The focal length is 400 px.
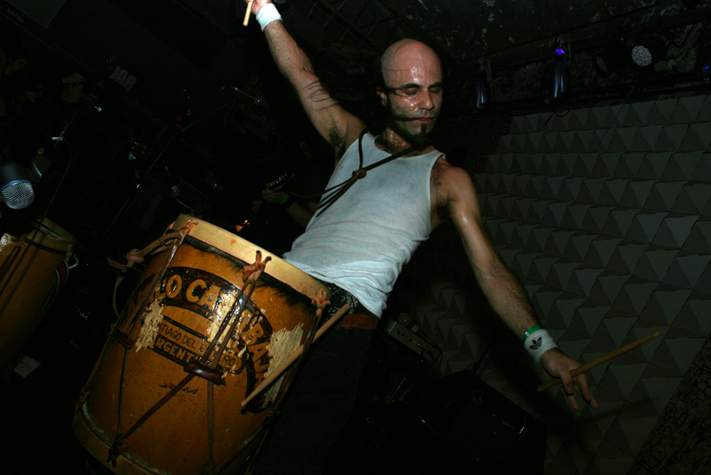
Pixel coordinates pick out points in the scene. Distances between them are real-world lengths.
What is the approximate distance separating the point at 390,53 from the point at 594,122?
2.56 m

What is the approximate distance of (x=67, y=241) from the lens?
2.64 metres

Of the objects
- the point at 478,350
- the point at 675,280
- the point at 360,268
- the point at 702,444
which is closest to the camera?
the point at 360,268

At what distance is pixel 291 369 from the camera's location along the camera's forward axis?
131 cm

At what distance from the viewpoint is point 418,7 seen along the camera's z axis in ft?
16.2

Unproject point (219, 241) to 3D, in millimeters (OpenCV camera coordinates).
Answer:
(-413, 11, 1201)

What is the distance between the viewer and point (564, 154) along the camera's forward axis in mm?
3844

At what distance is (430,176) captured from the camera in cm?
177

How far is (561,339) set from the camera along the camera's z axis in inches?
132

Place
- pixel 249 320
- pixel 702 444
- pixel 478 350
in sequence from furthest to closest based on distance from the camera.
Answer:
pixel 478 350 → pixel 702 444 → pixel 249 320

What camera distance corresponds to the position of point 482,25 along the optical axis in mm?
4547

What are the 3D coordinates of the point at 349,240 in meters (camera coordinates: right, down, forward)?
(-0.02, 0.01, 1.56)

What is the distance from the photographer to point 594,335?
3162mm

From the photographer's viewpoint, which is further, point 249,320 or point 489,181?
point 489,181

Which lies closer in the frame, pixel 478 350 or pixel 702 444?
pixel 702 444

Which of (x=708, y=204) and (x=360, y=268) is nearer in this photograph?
(x=360, y=268)

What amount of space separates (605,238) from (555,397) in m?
1.38

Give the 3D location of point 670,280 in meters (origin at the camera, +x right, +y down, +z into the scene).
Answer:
(2.27, 0.31, 2.85)

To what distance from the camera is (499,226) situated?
14.0ft

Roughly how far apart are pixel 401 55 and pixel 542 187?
2585mm

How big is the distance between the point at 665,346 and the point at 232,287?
9.91ft

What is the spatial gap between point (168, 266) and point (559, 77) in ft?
12.3

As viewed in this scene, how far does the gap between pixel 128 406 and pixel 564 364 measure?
1420 mm
